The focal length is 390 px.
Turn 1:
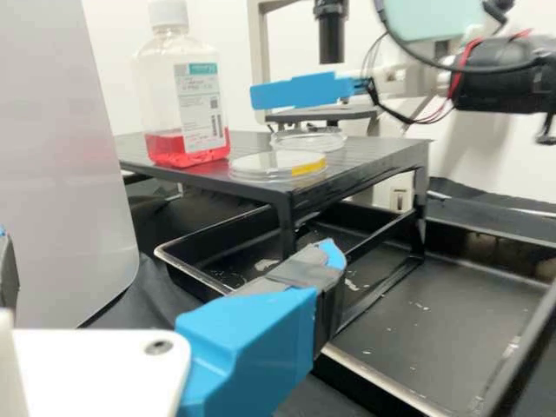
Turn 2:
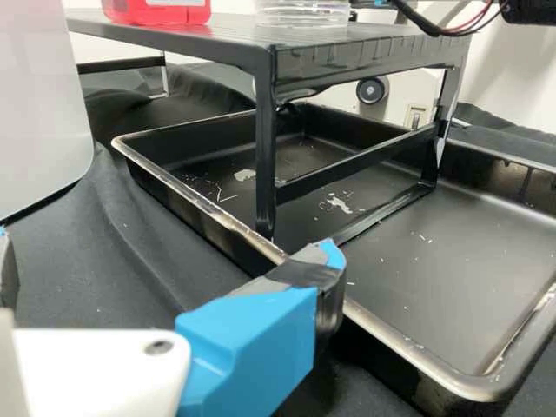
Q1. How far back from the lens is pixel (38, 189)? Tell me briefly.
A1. Close to 35.8 centimetres.

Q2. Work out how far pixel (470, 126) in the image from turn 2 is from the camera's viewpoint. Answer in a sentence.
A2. Its depth is about 59.3 centimetres.

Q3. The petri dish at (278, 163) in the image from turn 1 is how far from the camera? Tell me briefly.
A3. About 33.5 centimetres from the camera.

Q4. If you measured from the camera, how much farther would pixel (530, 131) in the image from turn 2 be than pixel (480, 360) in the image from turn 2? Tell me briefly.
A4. Around 37.3 centimetres, I think.

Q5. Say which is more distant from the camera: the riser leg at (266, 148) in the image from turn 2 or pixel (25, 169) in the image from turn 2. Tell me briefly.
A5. Farther: pixel (25, 169) in the image from turn 2

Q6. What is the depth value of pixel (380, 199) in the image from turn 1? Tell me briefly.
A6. Depth: 65.1 centimetres.

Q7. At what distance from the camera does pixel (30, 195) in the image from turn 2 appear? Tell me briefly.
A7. 35.3 centimetres.

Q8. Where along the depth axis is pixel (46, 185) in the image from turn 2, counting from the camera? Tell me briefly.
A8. Roughly 36.5 centimetres.

